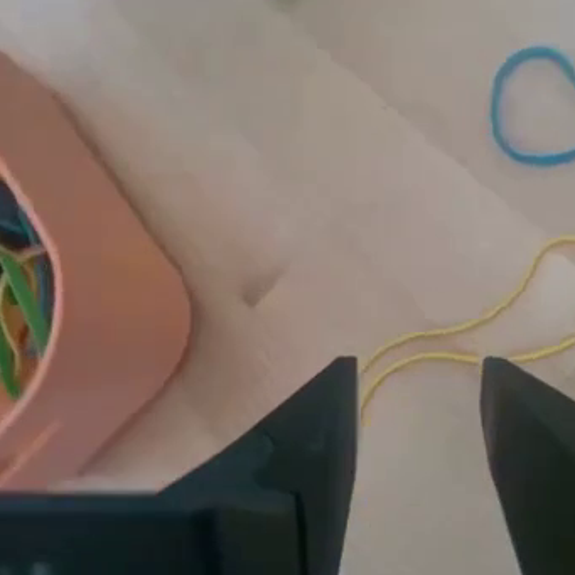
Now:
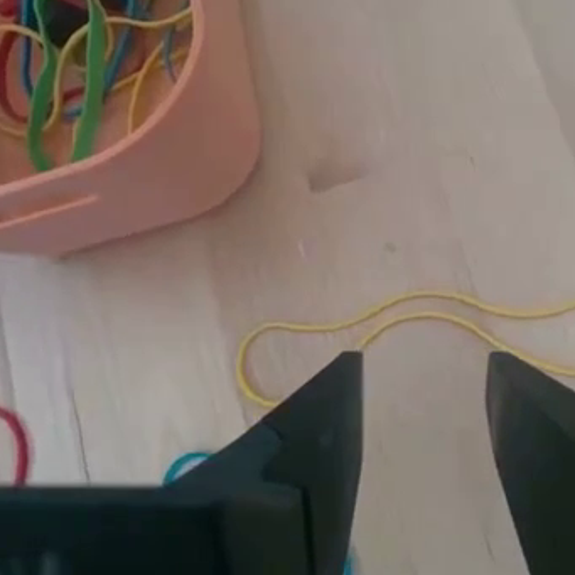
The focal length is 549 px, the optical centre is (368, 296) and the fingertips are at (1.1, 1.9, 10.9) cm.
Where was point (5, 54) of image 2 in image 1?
out of view
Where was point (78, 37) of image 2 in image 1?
[3, 286]
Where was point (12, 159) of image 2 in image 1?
[3, 410]
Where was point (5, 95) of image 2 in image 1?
out of view
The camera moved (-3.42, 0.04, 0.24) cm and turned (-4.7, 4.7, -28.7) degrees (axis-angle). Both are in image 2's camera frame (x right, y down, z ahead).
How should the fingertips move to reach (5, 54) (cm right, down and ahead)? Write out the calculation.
Same point in image 1: out of view, so can't triangulate
Depth ~ 23.5 cm
Right of the camera ~ -15.7 cm
Down from the camera ~ -10.5 cm
From the fingertips = (right, down, depth) - fingertips = (-15.7, -10.5, 23.5) - (1.1, 1.9, 10.9) = (-16.8, -12.4, 12.6) cm
Between the fingers? no
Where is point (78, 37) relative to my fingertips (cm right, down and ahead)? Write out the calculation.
Same point in image 1: (3, 286)
Lens distortion: small
With the camera's turn undone = (3, 286) rotated by (4.7, -4.7, 28.7) degrees = (-6, 41)
Shift in x = -6 - 78 = -84 px
Pixels from centre = -6 - 368 = -374 px
Depth = (focal length * move right - pixels from centre * move ahead) / shift = (549 * (-3.42) - (-374) * 0.24) / (-84) = (-1877.58 - (-89.76)) / (-84) = -1787.82 / (-84) = 21.3 cm
Right of the camera ~ -11.4 cm
Down from the camera ~ -10.2 cm
From the fingertips = (right, down, depth) - fingertips = (-11.4, -10.2, 21.3) - (1.1, 1.9, 10.9) = (-12.5, -12.1, 10.4) cm
Between the fingers? no
